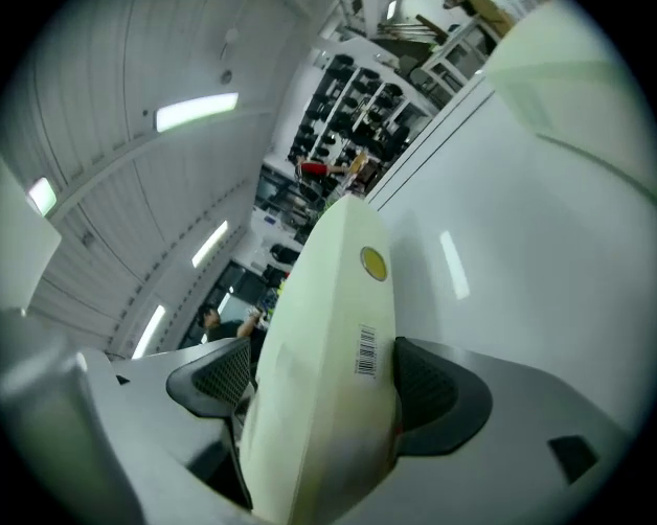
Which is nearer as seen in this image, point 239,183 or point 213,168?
point 213,168

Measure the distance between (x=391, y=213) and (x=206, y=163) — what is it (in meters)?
3.139

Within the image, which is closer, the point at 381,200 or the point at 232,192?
the point at 381,200

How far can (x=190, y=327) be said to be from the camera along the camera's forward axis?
3248 millimetres

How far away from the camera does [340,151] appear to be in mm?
2366

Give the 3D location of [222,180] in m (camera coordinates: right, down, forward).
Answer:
(-2.152, -1.674, 2.630)

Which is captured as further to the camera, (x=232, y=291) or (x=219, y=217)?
(x=232, y=291)

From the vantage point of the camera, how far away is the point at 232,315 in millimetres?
3955

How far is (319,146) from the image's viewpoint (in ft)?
7.794

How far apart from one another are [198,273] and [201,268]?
162 millimetres

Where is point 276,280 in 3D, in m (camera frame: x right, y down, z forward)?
(-0.854, 0.304, 2.529)

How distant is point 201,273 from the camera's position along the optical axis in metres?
3.571

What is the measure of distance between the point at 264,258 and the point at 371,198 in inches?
182.96

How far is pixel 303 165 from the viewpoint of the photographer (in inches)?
79.42

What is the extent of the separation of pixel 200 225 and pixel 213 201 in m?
0.575

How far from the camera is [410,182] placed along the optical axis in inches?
8.29

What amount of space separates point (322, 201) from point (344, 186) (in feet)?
1.341

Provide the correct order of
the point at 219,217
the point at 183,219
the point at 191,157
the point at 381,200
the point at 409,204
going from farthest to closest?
the point at 219,217 → the point at 183,219 → the point at 191,157 → the point at 381,200 → the point at 409,204

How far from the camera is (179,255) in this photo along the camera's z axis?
2282 millimetres

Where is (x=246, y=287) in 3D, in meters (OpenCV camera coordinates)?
(-2.478, 0.751, 4.431)

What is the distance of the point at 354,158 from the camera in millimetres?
2432

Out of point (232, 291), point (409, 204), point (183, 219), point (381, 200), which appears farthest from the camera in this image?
point (232, 291)

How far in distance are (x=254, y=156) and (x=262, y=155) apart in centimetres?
18.3
